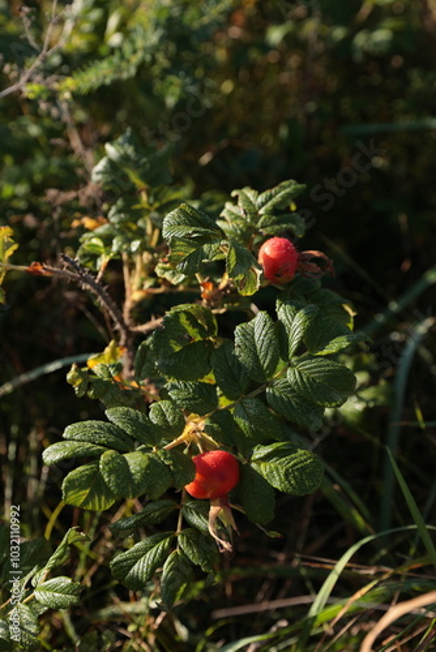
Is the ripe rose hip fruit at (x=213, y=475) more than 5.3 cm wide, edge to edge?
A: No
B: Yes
A
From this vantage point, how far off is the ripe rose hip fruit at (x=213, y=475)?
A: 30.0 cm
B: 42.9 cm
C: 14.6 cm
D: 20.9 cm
B
